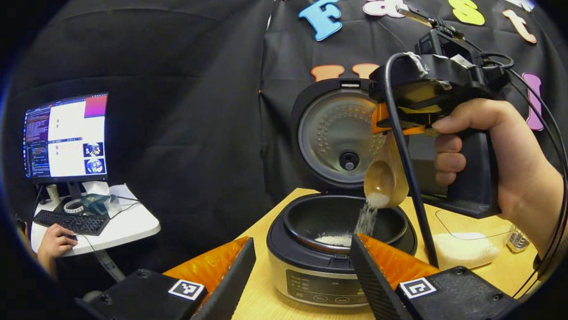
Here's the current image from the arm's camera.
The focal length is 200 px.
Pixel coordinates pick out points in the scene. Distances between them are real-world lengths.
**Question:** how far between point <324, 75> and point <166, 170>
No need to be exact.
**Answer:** Roughly 0.86 meters.

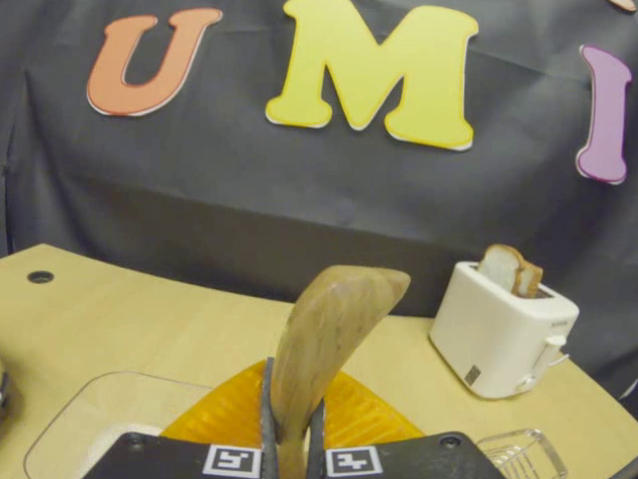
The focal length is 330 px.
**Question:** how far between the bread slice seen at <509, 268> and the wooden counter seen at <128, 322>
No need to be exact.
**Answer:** Roughly 0.56 meters.

